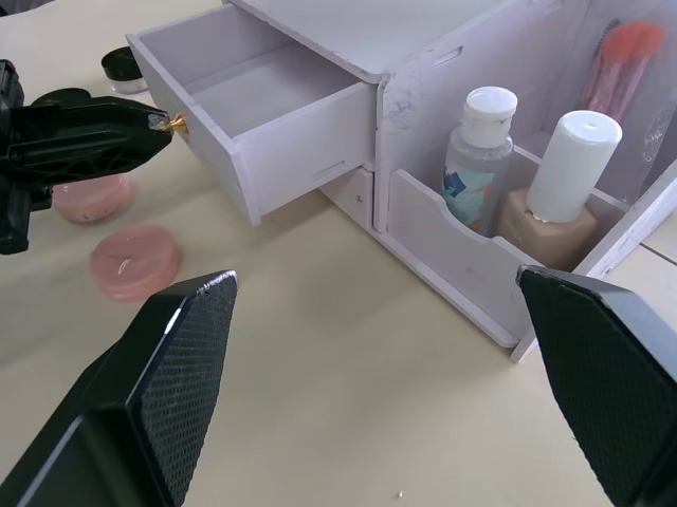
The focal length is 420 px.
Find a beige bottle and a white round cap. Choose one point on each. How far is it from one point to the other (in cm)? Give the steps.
Beige bottle: pixel (546, 221), depth: about 19.3 cm
White round cap: pixel (490, 108), depth: about 19.0 cm
Difference in the image plane: about 5.9 cm
Depth difference = 19.3 - 19.0 = 0.3 cm
Straight-line distance = sqrt(difference in the image plane^2 + depth difference^2) = sqrt(5.9^2 + 0.3^2) = 5.9 cm
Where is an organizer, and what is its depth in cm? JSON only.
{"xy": [374, 92], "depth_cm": 20.7}
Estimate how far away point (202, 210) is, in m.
0.309
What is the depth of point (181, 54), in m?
0.277
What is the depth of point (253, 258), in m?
0.276
